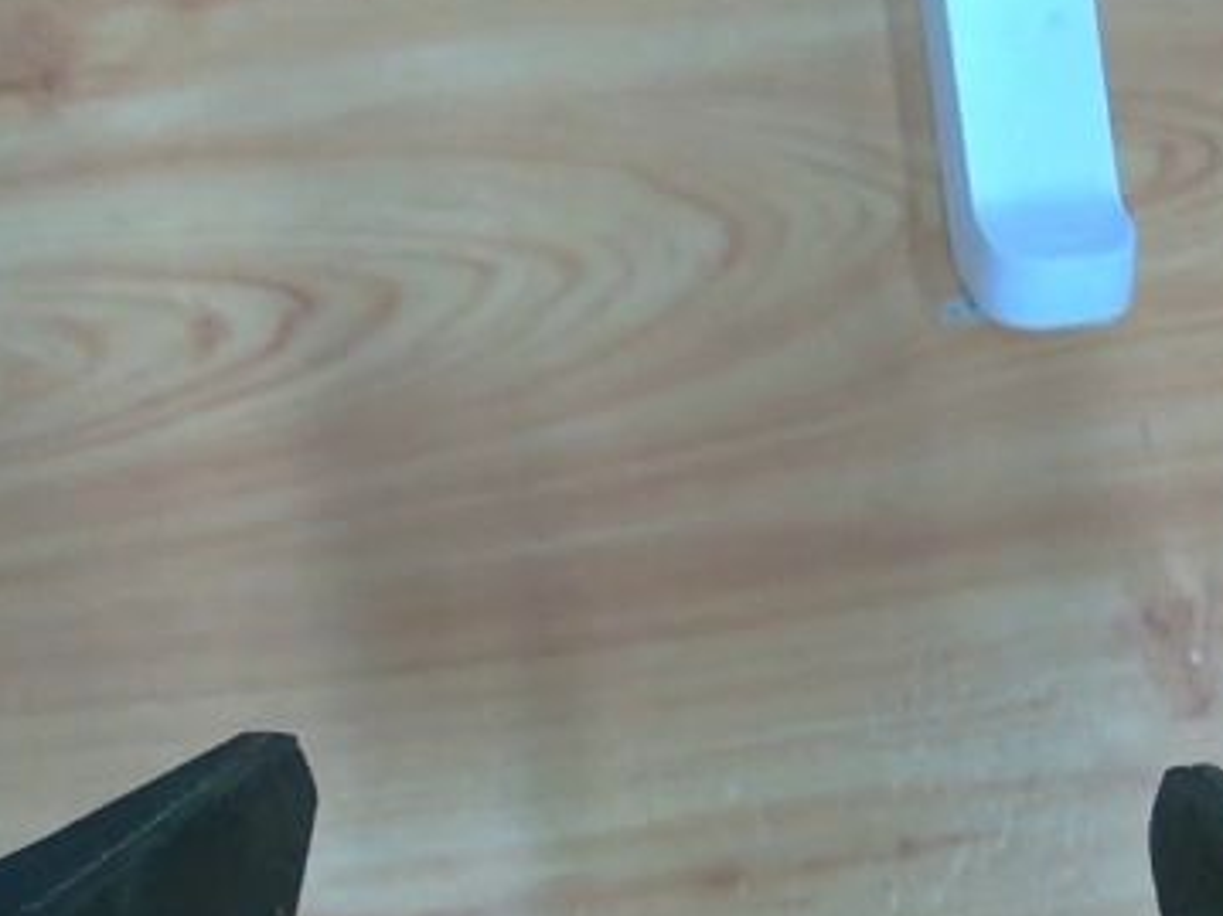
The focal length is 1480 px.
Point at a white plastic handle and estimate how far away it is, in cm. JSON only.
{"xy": [1037, 216], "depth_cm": 27.4}
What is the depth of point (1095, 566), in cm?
29.8
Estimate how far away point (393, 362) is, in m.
0.289
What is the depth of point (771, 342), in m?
0.294
